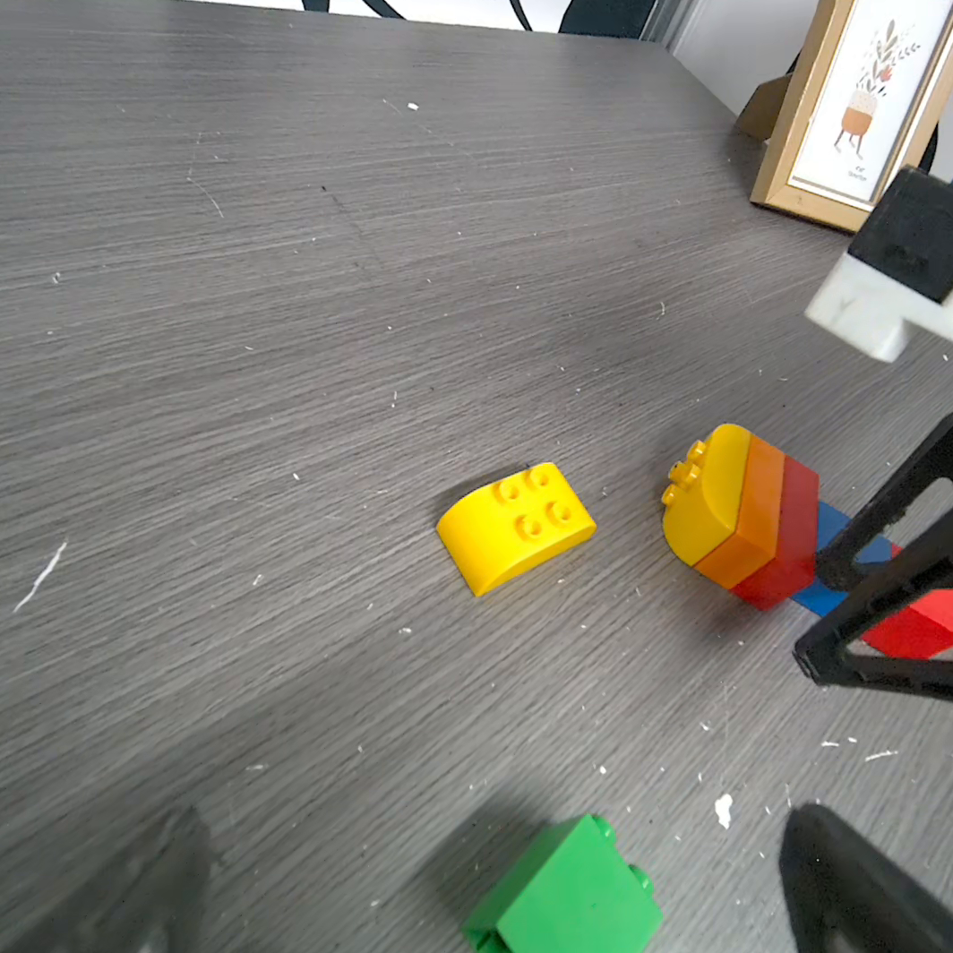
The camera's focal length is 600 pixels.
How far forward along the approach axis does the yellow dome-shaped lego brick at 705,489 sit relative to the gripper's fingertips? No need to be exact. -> 7 in
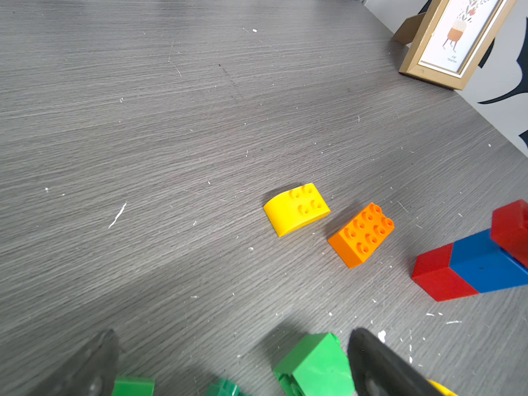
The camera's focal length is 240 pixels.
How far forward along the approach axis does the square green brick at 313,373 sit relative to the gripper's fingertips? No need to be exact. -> 1 in
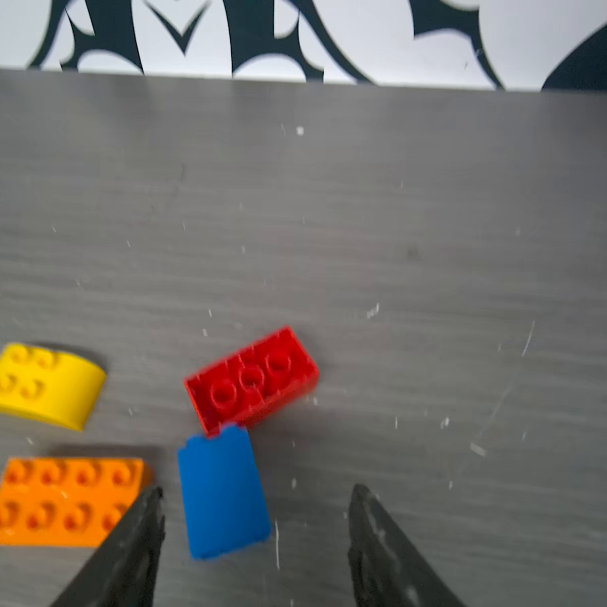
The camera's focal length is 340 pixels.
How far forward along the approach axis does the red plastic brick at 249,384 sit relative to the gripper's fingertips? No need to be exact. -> 3 in
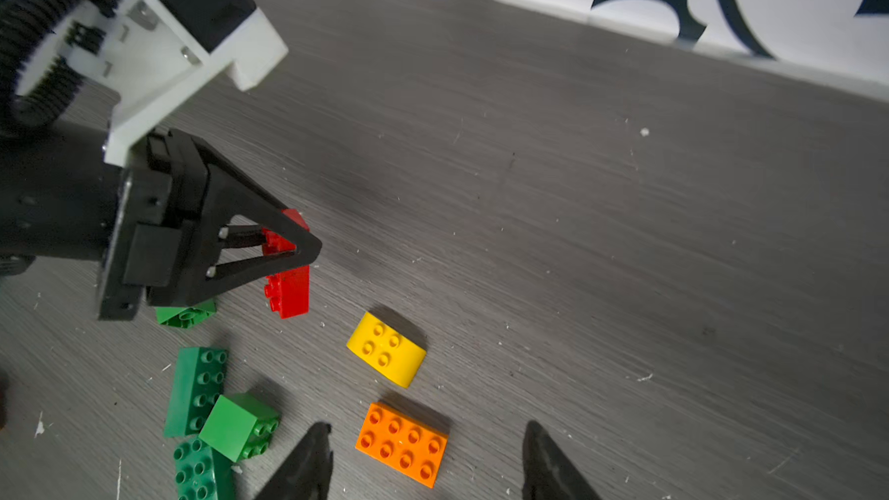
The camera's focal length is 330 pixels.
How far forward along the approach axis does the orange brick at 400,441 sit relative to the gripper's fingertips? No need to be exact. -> 4 in
